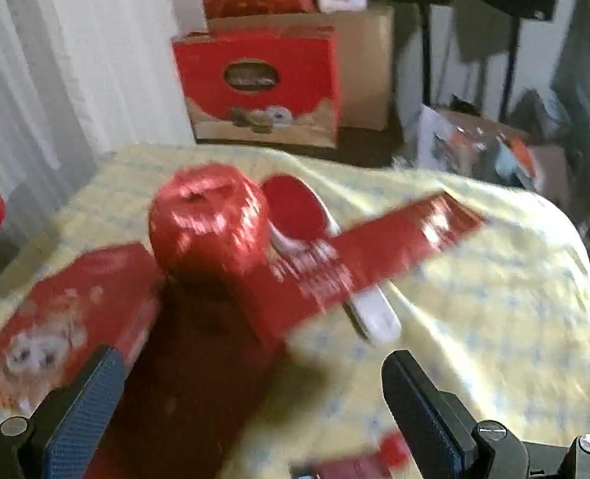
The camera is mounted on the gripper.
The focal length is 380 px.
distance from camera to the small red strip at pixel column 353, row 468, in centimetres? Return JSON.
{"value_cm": 20.9}

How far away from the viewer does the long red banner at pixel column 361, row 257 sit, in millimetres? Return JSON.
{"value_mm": 293}

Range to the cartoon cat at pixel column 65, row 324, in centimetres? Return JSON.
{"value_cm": 24.9}

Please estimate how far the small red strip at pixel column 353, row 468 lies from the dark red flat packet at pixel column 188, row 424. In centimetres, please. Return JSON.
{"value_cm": 11.1}

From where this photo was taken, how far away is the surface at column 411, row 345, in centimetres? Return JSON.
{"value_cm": 26.3}

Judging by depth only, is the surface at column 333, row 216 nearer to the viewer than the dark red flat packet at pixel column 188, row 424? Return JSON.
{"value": false}

